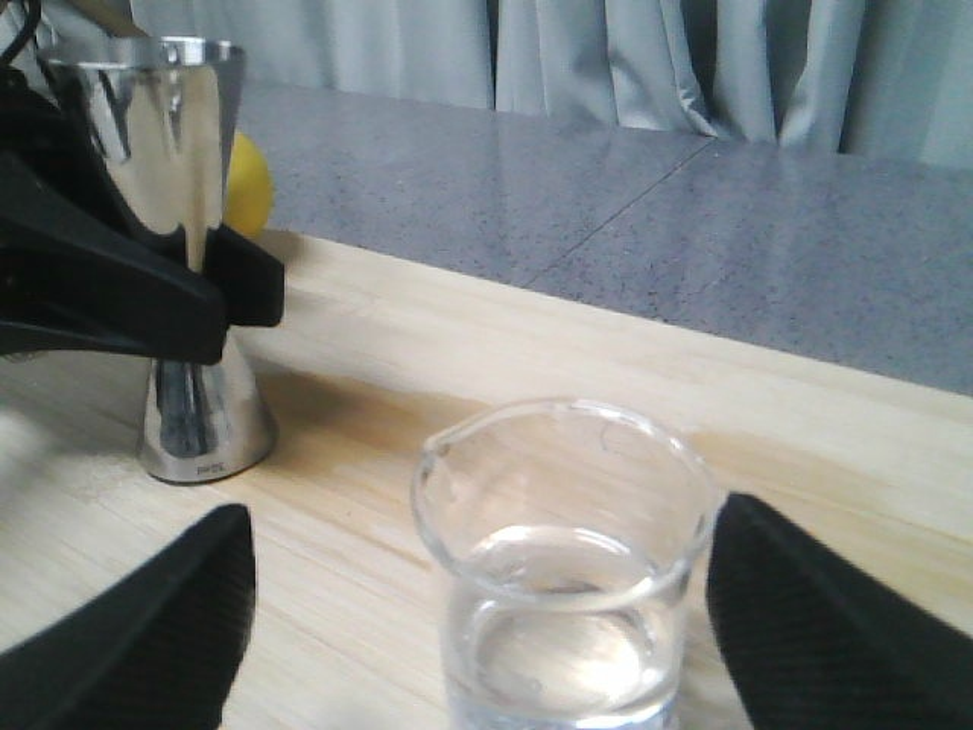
<question>How far the fingers are from the lemon, in inches?</question>
<answer>Close to 10.1 in.</answer>
